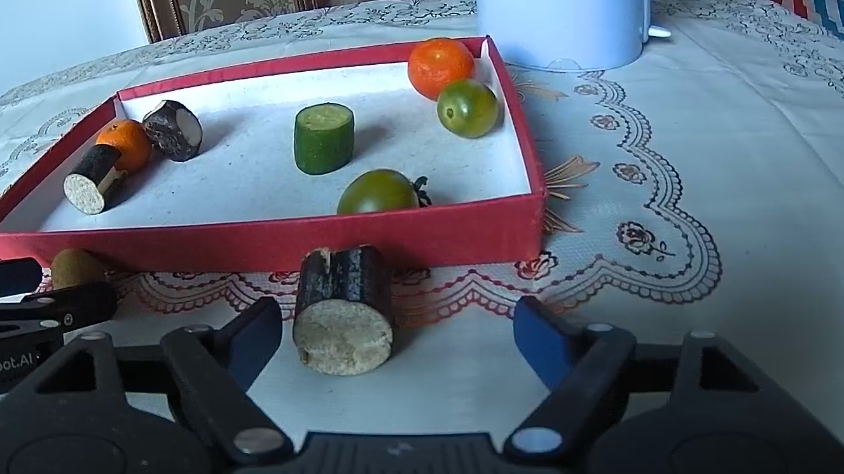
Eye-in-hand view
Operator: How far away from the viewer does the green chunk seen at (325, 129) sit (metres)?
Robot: 0.240 metres
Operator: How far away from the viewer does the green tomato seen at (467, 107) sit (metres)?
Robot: 0.252 metres
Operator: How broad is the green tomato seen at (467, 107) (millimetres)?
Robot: 34 millimetres
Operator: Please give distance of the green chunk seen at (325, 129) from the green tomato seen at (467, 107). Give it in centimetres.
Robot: 7.7 centimetres
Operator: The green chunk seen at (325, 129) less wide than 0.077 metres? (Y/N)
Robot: Y
